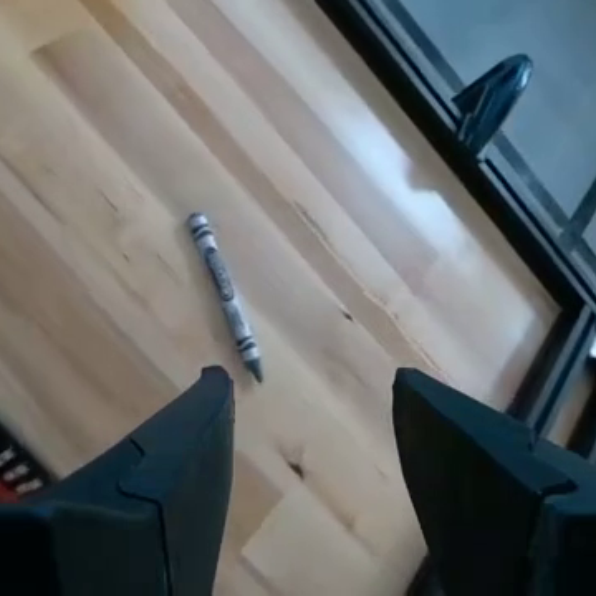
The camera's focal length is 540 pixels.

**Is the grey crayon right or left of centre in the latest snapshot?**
left

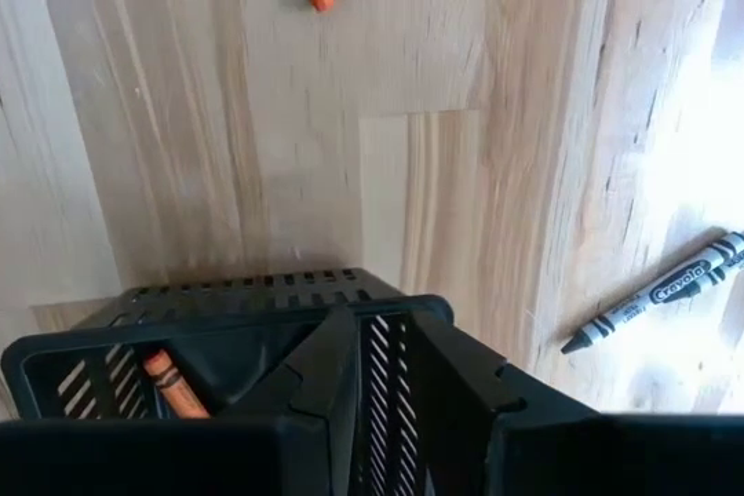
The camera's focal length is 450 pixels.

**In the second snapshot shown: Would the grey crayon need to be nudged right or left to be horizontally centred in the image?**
left

